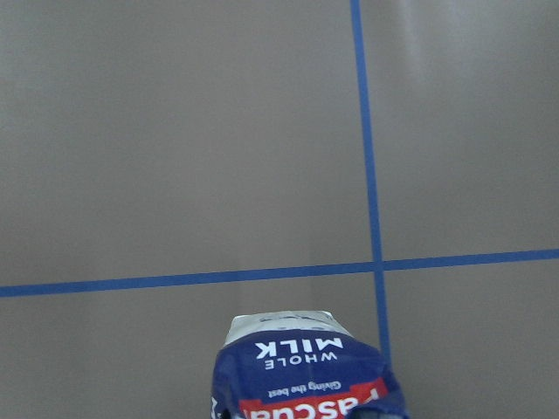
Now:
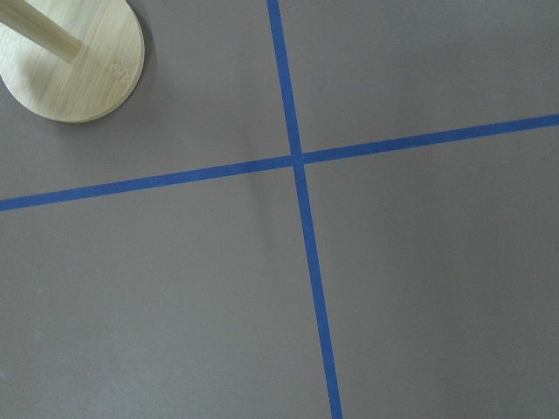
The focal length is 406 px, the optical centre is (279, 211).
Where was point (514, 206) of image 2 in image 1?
[171, 357]
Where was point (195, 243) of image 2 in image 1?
out of view
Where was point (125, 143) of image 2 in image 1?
out of view
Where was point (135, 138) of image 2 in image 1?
out of view
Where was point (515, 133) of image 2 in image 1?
[178, 286]
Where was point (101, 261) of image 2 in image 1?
out of view
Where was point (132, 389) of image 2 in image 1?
out of view
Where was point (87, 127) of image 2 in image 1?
out of view
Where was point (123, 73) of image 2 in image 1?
out of view
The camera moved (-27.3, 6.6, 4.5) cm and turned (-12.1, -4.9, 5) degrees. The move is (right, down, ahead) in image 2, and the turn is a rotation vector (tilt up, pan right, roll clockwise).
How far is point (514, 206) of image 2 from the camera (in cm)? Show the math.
In image 1: (171, 357)
Lens distortion: small
Corrected for the turn = (171, 357) rotated by (12.1, 4.9, -5) degrees = (221, 271)
Shift in x = 221 - 514 = -293 px
Pixels from centre = 221 - 279 = -58 px
Depth = (focal length * move right - pixels from centre * move ahead) / shift = (406 * (-27.3) - (-58) * 4.5) / (-293) = (-11083.8 - (-261)) / (-293) = -10822.8 / (-293) = 36.9 cm
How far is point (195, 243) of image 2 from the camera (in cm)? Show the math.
In image 1: out of view, so can't triangulate
Estimated depth ≈ 37.2 cm
